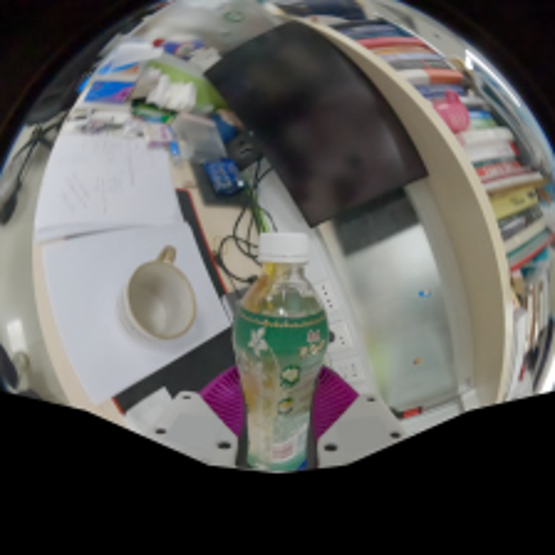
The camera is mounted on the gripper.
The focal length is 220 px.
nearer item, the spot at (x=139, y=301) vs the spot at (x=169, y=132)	the spot at (x=139, y=301)
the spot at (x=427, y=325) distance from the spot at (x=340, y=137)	50.8 centimeters
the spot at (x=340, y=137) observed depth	37.9 centimeters
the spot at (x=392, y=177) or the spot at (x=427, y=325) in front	the spot at (x=392, y=177)
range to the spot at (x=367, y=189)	41.3 centimeters
